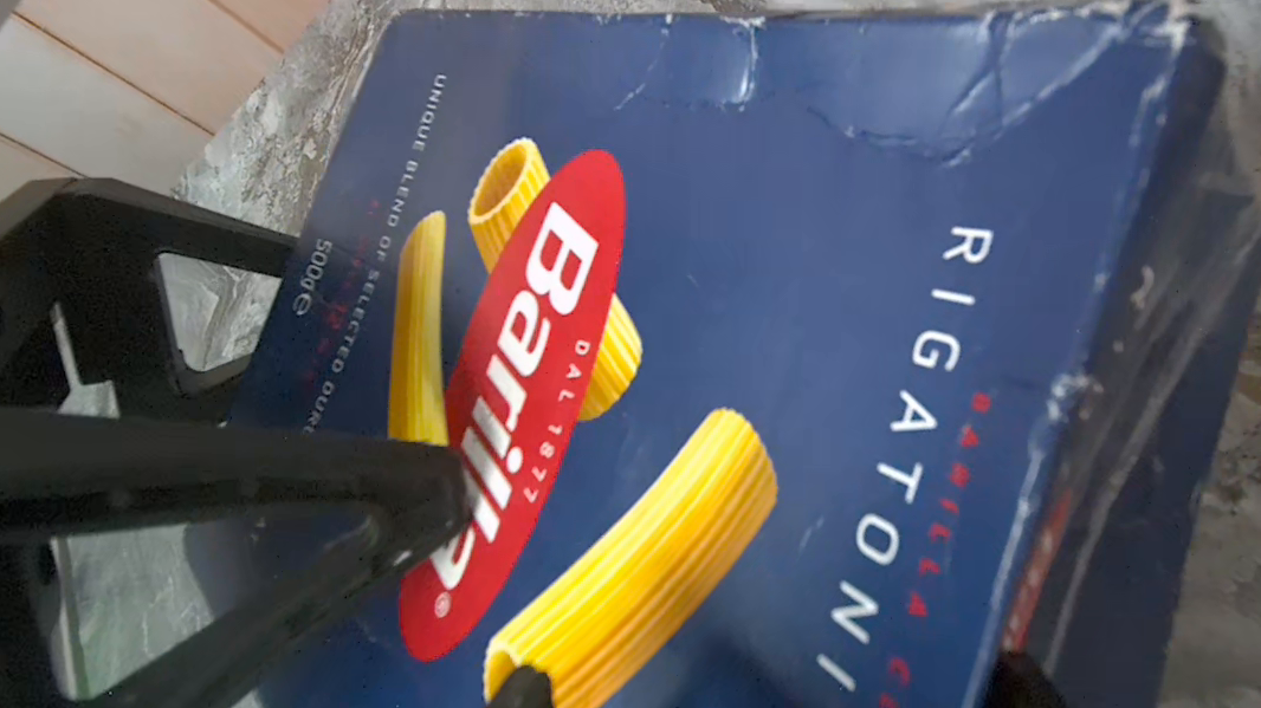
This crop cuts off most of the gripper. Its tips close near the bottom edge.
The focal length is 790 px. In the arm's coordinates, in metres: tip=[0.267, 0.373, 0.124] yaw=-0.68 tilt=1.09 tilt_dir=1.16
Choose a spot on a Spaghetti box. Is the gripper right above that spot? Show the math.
Spaghetti box: pixel (807, 299)
Going straight down, the gripper lands at: (739, 706)
Error right in the image: about 0.014 m
Error up in the image: about 0.045 m
Image right, in the arm's axes = (cos(yaw), sin(yaw)) = (cos(-0.68), sin(-0.68)) = (0.778, -0.629)
Image up, in the arm's axes = (-sin(yaw), cos(yaw)) = (0.629, 0.778)
Move = error right * image right + error up * image up = 0.014 * (0.778, -0.629) + 0.045 * (0.629, 0.778) = (0.039, 0.026) m
Goal = tip + move = (0.267, 0.373) + (0.039, 0.026) = (0.306, 0.399) m
Distance to move = sqrt(0.039^2 + 0.026^2) = 0.047 m
Lined up (within 0.02 m)? 0.047 >= 0.02, so no
